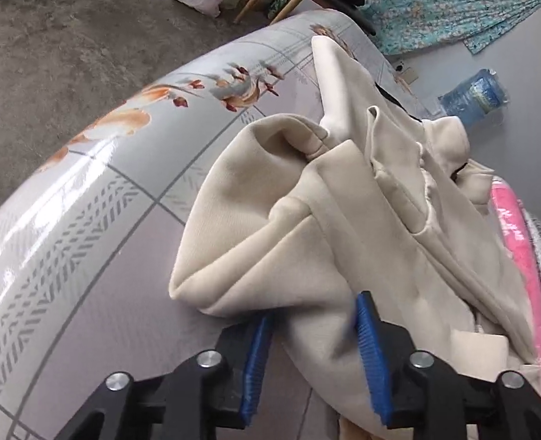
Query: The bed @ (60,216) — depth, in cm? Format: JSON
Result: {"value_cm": 9.5}
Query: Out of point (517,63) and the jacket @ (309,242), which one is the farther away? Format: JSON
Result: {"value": "point (517,63)"}
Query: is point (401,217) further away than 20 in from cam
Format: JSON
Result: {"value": false}
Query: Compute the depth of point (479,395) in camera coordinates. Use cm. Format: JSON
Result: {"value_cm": 5.8}
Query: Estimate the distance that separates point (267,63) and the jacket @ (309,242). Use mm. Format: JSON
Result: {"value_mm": 174}
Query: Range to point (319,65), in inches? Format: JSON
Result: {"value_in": 9.9}
